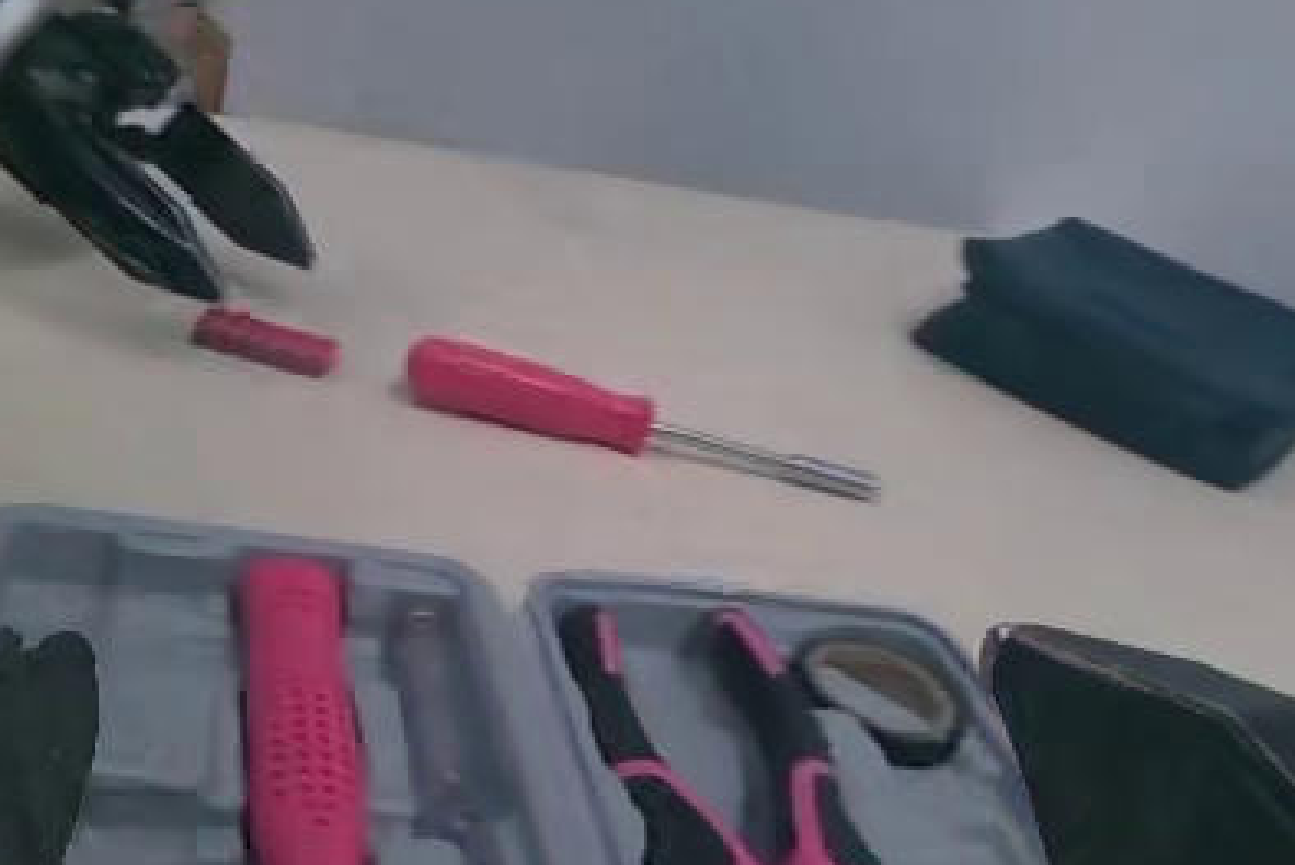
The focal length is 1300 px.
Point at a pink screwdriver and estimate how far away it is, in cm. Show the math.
Location: (455, 376)
Edge pixels: (409, 366), (873, 475)
Span in the image = sqrt((873 - 409)^2 + (475 - 366)^2) = 477 px
Physical span: about 17.4 cm
Distance from the camera = focal length * physical span / span in the image = 1300 * 17.4 / 477 = 47.4 cm
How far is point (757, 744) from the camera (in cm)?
29.9
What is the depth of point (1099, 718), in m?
0.085
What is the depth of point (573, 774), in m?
0.254
